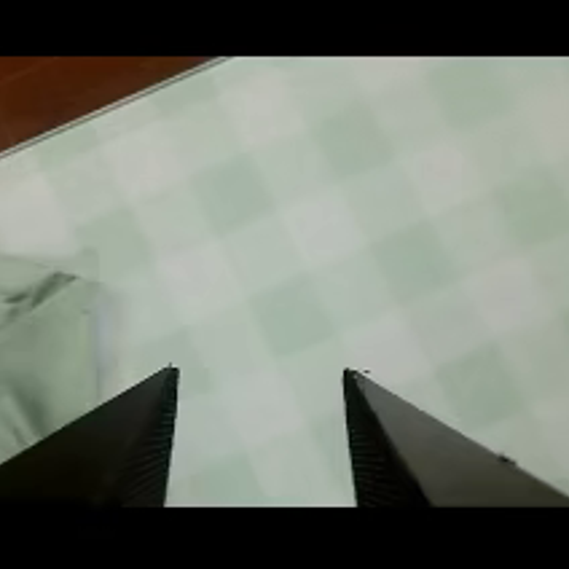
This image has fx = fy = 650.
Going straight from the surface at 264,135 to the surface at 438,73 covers 108 mm.
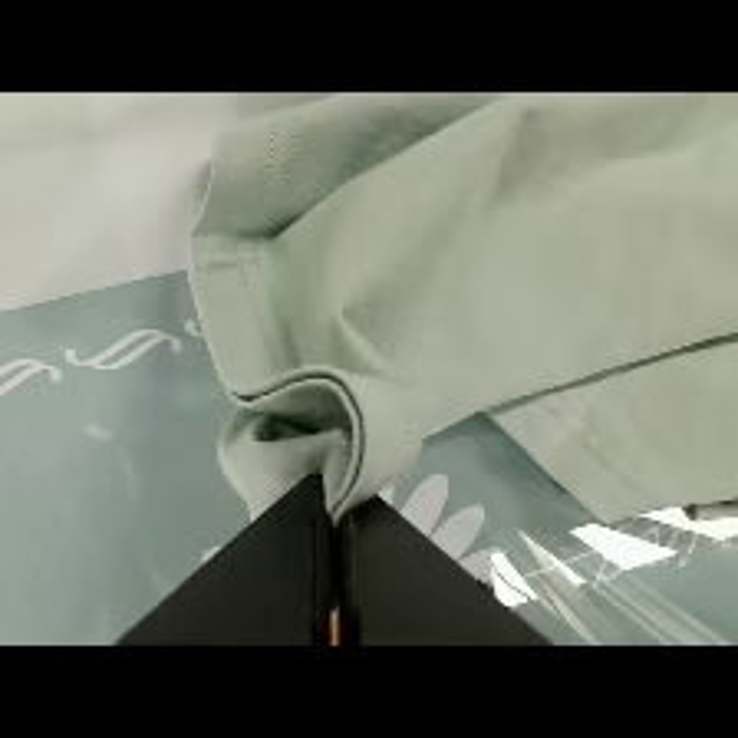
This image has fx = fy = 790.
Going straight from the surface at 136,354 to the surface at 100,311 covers 16 mm.
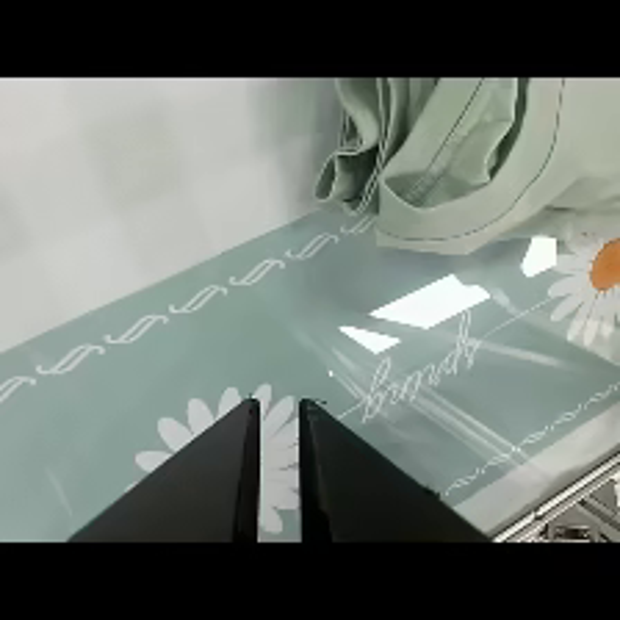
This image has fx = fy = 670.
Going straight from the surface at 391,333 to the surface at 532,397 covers 153 mm.
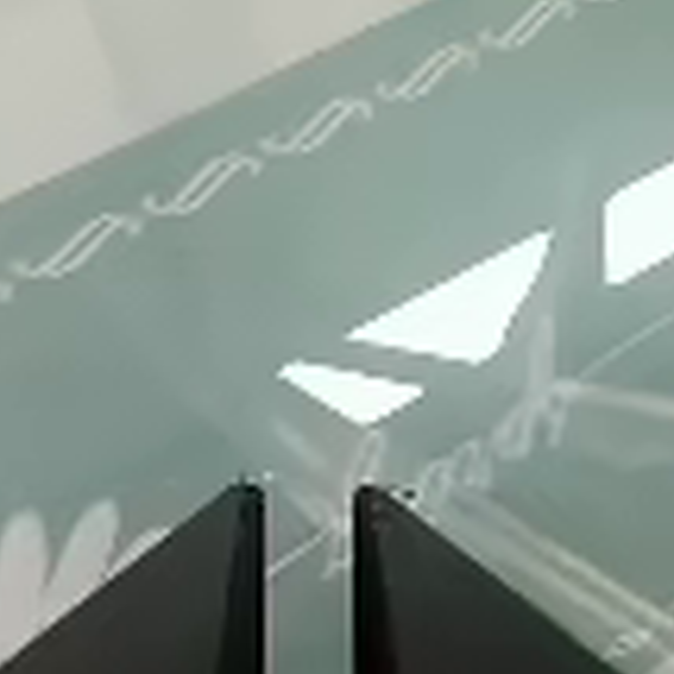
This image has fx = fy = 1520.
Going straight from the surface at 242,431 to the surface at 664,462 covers 169 mm.
